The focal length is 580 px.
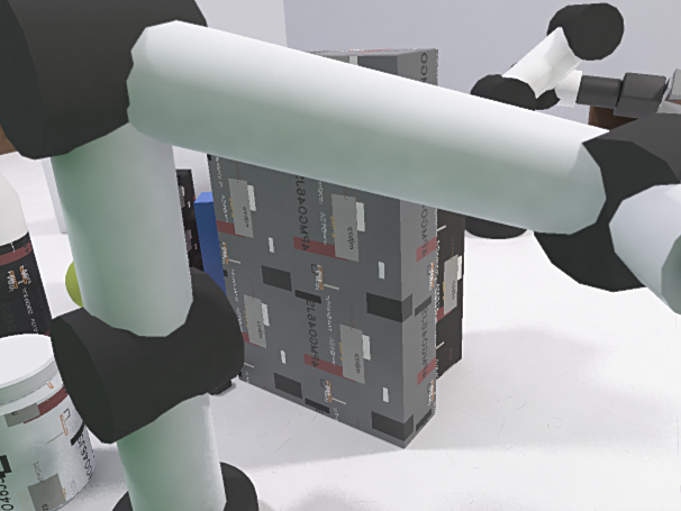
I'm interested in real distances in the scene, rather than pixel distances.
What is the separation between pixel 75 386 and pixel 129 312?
0.210 ft

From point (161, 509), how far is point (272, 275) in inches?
8.06

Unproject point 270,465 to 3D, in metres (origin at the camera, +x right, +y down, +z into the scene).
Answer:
(-0.056, 0.166, 0.460)

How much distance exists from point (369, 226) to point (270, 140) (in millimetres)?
166

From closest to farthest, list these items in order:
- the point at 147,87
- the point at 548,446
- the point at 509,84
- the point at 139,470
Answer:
the point at 147,87 < the point at 139,470 < the point at 548,446 < the point at 509,84

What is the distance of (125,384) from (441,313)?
0.315 metres

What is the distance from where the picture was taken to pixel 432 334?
0.470 metres

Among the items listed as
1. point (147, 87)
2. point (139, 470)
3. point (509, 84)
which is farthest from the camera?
point (509, 84)

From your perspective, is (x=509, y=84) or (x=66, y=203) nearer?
(x=66, y=203)

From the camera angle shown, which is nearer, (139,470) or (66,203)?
(66,203)

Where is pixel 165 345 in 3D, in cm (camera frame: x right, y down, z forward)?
(-9.1, 4.7, 30.3)

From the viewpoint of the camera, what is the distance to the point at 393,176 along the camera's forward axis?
264 mm

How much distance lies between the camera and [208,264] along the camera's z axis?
0.588 metres

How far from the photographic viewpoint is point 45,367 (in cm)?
40.2

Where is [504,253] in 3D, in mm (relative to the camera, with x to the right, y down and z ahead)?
(236, -3, 833)

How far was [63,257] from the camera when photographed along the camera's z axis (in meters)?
0.916

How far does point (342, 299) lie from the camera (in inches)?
17.79

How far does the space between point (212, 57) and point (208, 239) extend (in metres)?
0.346

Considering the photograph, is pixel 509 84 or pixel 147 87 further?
pixel 509 84

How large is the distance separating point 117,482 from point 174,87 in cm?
33.9

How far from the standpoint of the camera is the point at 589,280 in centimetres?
28.2

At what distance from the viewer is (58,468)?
41.9cm

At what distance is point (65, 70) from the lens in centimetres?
22.6
